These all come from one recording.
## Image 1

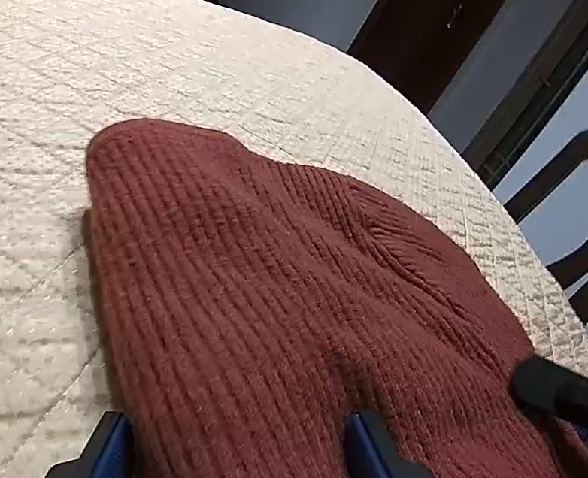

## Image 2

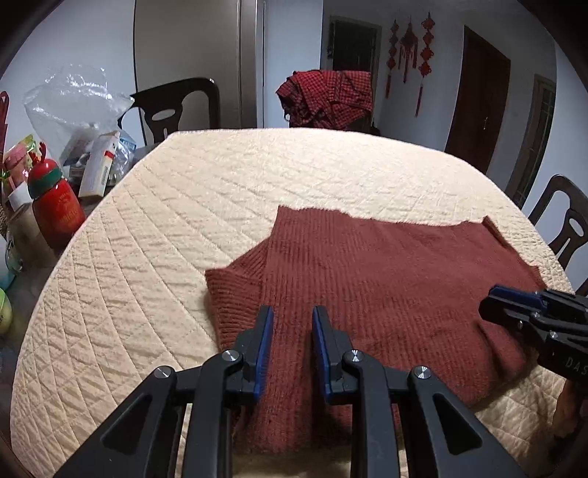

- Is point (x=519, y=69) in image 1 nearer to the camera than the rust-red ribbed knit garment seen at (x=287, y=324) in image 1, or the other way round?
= rust-red ribbed knit garment seen at (x=287, y=324) in image 1
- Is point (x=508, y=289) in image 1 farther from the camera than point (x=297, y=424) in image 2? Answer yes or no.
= yes
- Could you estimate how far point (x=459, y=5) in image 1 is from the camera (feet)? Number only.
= 8.5
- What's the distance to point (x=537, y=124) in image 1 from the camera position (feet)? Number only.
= 8.3
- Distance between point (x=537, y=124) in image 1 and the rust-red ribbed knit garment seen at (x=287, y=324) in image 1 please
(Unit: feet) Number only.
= 9.7
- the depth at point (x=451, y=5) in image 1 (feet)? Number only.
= 8.3
